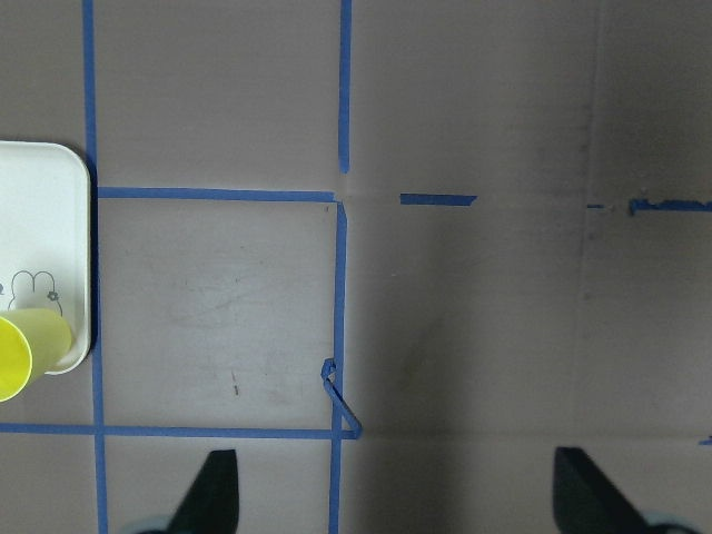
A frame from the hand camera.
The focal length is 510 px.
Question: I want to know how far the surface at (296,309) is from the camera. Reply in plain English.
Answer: Somewhere near 20.0 inches.

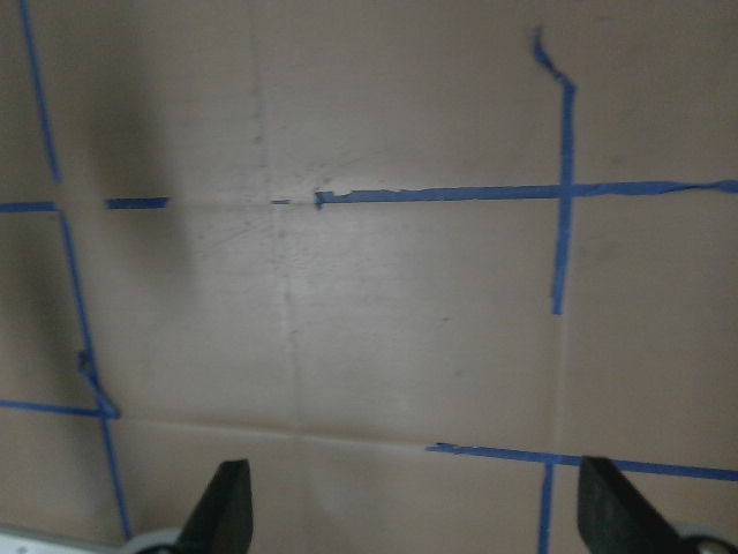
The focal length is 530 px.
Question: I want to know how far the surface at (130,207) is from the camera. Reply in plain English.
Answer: Somewhere near 20.5 inches.

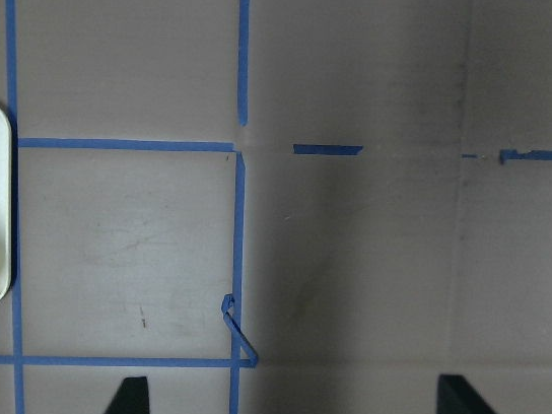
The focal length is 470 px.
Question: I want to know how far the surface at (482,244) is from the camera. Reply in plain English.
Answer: Somewhere near 20.7 inches.

